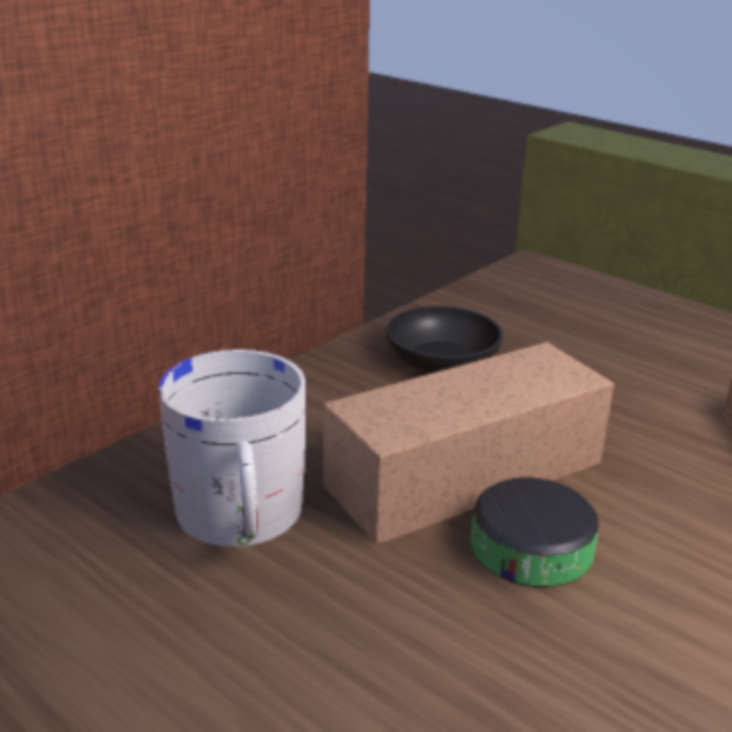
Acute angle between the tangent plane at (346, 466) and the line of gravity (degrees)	0
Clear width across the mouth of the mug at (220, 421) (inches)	4
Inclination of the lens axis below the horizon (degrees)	28
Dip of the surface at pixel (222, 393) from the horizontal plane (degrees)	89
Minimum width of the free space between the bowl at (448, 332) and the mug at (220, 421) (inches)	7
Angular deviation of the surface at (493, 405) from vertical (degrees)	90
